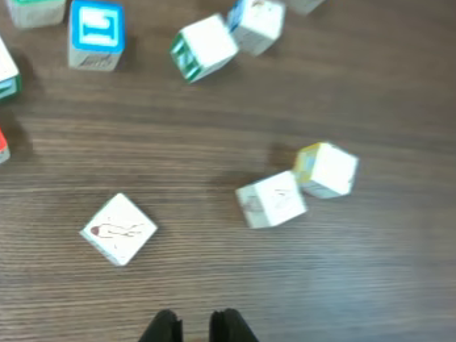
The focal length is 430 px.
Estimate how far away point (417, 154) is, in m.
0.369
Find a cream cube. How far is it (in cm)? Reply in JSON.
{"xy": [325, 167], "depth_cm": 29.6}
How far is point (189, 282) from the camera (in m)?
0.281
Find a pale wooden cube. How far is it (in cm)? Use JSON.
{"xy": [120, 228], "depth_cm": 24.0}
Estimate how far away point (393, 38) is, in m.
0.381
